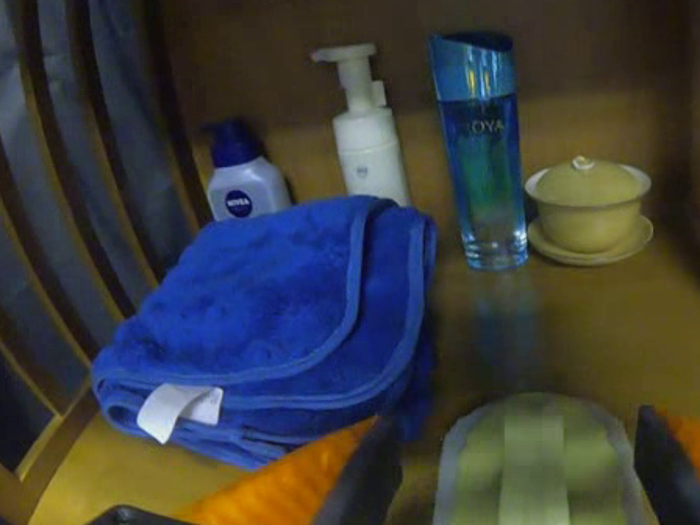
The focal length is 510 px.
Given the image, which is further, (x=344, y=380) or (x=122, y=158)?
(x=122, y=158)

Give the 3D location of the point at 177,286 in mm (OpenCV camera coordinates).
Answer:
(-104, 17, 292)

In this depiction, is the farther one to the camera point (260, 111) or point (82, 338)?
point (260, 111)

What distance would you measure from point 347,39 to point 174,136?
0.175 m

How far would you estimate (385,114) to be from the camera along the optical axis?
0.348 m

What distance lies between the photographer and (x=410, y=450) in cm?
22.7

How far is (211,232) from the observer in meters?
0.341

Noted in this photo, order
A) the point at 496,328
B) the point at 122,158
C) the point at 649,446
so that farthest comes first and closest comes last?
1. the point at 122,158
2. the point at 496,328
3. the point at 649,446

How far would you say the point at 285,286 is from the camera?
0.810 feet

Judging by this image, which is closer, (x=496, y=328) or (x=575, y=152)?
(x=496, y=328)

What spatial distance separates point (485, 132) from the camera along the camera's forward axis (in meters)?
0.305

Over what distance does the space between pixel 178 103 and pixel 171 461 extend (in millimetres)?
322

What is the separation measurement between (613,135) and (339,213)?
227 mm

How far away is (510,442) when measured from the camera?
0.492ft

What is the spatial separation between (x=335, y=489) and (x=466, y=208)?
271mm

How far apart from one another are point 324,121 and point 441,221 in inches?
5.22

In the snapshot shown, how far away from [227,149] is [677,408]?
1.177 ft

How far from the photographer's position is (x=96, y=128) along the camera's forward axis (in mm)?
327

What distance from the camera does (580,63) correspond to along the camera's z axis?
31.8cm

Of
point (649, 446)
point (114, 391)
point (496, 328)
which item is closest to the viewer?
point (649, 446)

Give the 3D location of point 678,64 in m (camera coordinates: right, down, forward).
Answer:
(0.234, -0.170, 0.293)

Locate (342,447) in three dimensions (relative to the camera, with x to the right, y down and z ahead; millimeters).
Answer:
(-5, 59, 136)

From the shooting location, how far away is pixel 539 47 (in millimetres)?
320
